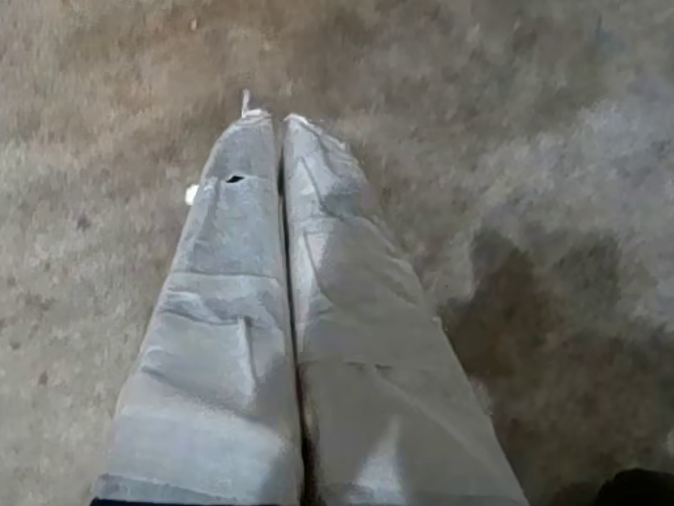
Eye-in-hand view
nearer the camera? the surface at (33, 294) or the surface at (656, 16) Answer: The surface at (33, 294)
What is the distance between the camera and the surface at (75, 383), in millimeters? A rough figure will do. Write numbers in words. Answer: Five hundred eighty-four millimetres
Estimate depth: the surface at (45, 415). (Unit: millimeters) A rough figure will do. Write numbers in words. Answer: Five hundred seventy-nine millimetres
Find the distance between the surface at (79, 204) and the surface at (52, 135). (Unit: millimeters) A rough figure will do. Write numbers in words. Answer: Fifty-four millimetres
